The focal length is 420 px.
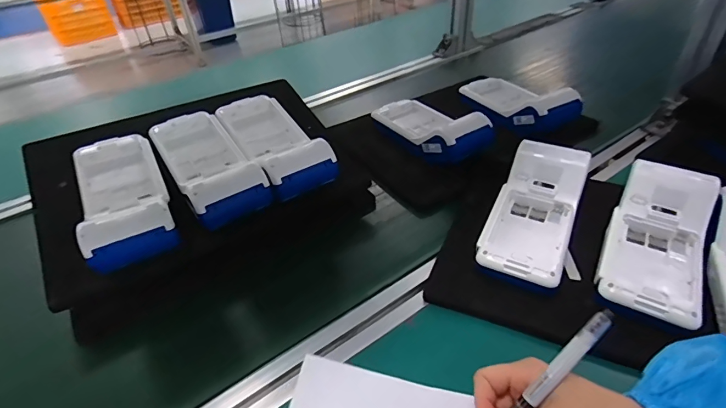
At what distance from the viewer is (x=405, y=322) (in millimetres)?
390

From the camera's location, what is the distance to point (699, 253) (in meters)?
0.401

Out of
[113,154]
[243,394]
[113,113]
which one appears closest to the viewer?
[243,394]

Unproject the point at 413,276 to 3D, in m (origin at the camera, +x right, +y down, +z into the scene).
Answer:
(0.053, 0.075, 0.434)

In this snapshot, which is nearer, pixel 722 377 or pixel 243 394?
pixel 722 377

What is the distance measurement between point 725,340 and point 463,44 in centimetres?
77.5

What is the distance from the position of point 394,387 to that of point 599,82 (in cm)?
88.8

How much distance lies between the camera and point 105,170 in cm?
47.0

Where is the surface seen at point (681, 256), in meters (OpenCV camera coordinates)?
(0.310, 0.052, 0.406)

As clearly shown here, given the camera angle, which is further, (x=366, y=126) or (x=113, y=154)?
(x=366, y=126)

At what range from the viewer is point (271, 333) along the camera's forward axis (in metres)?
0.422

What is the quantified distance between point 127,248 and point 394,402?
26.8cm

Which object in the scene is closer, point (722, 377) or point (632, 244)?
point (722, 377)

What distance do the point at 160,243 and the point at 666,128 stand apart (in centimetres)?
68.8

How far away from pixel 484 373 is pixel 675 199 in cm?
29.1

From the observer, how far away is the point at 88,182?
0.456 metres

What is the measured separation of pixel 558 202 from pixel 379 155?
0.842 ft

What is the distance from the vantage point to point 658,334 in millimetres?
348

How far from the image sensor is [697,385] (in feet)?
0.824

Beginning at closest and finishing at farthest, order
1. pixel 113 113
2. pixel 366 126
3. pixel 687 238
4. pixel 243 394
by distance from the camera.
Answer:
pixel 243 394 → pixel 687 238 → pixel 366 126 → pixel 113 113

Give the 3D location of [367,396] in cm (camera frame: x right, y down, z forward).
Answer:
(0.3, 15.1, 32.7)

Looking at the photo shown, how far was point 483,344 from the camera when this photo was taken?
14.84 inches

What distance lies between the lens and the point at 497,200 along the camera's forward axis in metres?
0.480
